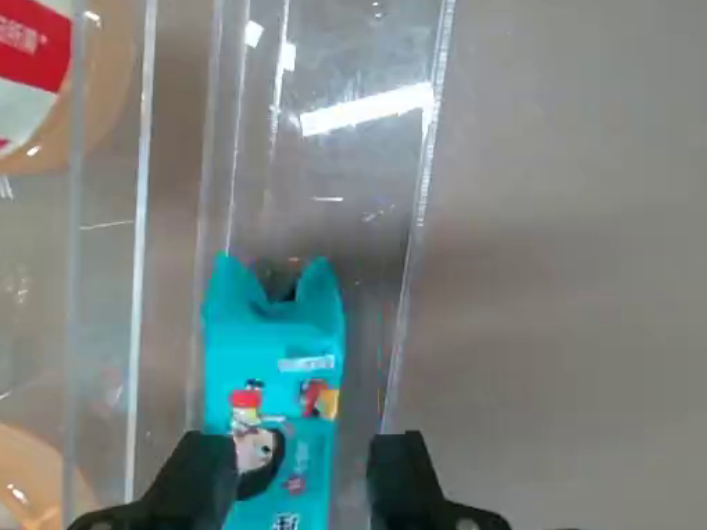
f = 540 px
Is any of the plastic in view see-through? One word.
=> Yes
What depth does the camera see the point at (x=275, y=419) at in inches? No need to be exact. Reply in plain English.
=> 7 inches or so.
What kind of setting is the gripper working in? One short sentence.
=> It's working over clear plastic bins or dividers on a plain greyish-brown surface.
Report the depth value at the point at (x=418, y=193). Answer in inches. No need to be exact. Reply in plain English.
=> Roughly 8 inches from the viewpoint.
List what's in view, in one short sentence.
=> There's a teal package with cartoon artwork, clear plastic dividers, parts of two orange-tan round items and two black gripper fingers.
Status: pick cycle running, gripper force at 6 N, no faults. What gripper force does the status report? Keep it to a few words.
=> 6 N
